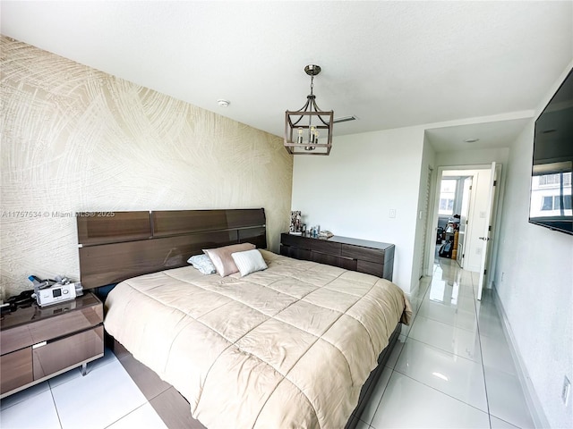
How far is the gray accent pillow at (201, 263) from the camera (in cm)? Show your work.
Edges: (193, 255), (215, 273)
Actual size ~ 30.7 cm
Size in the image = sqrt((215 - 193)**2 + (273 - 255)**2) = 28 px
Focal length ~ 230 px
Distance from the camera = focal length * actual size / size in the image = 230 * 30.7 / 28 = 252.2 cm
